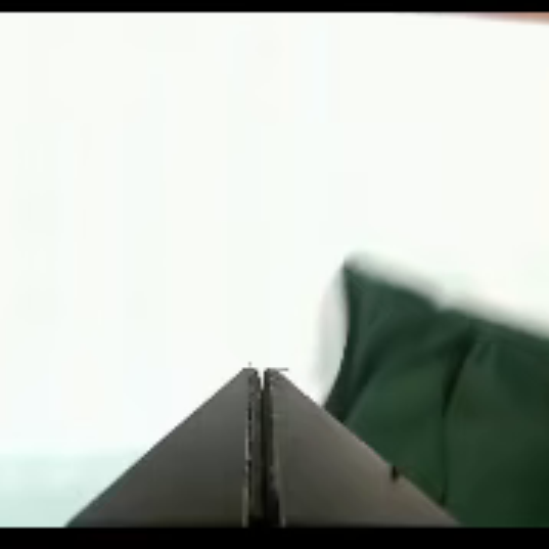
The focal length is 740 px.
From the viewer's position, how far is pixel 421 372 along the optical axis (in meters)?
0.532

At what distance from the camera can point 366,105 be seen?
606 mm

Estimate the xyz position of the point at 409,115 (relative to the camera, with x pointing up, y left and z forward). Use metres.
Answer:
(0.132, -0.112, 0.612)

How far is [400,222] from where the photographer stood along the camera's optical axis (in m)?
0.581

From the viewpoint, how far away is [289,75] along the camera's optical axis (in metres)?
0.600

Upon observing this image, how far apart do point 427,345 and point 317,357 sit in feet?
0.270

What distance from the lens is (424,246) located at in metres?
0.579

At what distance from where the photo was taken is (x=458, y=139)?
0.615 m

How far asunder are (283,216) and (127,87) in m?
0.156

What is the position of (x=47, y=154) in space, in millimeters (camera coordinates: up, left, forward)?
(87, 165, 537)

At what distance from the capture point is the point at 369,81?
2.012 feet

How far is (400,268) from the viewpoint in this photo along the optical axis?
1.867 feet

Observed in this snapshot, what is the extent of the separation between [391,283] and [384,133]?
0.129m

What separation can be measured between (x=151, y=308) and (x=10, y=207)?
12.3 centimetres

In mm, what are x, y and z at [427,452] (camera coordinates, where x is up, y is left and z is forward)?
(-124, -107, 512)

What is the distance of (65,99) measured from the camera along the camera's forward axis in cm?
55.2

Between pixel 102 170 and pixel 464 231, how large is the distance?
0.937 feet

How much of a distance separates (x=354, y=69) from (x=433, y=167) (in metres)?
0.105
